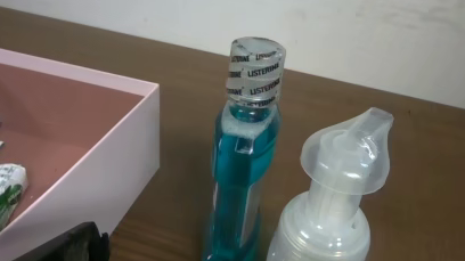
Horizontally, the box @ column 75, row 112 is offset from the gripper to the left.
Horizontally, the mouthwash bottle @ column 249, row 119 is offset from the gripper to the left.
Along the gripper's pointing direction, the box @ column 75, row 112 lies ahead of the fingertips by 24 centimetres.
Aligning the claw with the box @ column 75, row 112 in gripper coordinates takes 19 centimetres to the left and 8 centimetres down.
